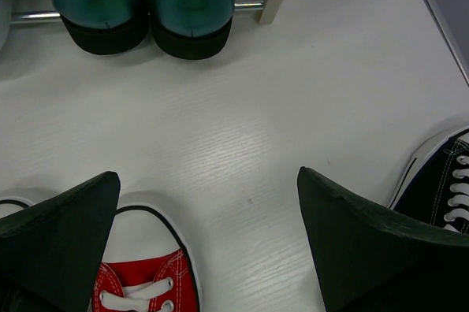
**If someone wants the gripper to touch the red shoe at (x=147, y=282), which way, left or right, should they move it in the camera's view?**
Left.

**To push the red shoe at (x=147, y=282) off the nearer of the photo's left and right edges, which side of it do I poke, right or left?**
Right.

